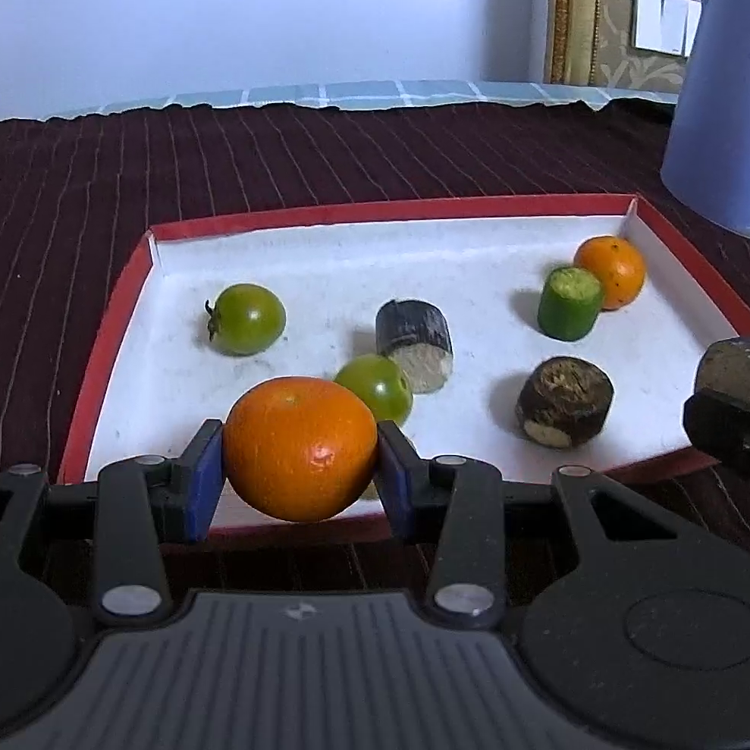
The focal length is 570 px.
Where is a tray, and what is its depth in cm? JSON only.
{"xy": [479, 259], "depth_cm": 33.0}
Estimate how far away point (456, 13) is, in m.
0.780
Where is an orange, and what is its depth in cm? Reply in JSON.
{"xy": [298, 440], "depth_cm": 12.8}
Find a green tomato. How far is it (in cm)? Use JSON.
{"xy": [248, 317], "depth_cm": 26.5}
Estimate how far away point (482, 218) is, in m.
0.328
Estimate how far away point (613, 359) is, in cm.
25.7
